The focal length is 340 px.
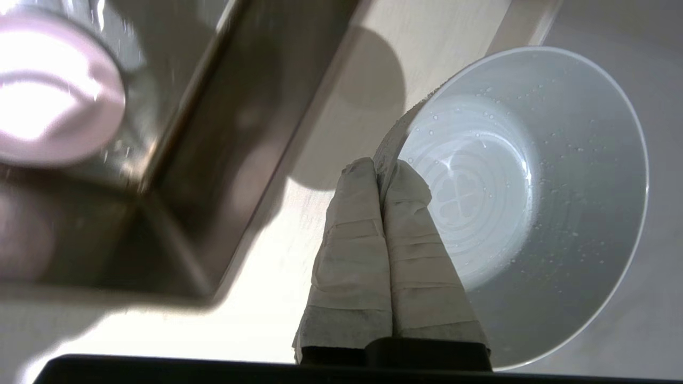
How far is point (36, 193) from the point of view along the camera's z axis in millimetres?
322

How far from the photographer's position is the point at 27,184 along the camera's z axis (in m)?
0.317

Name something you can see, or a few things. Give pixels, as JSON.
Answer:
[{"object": "wet white bowl", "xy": [539, 214]}, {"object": "sink", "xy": [224, 159]}, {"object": "pink bowl", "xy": [53, 90]}, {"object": "worktop", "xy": [250, 320]}]

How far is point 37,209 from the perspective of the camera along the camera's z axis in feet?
1.065

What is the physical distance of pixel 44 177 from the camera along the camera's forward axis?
325mm

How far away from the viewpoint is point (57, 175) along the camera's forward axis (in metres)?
0.332
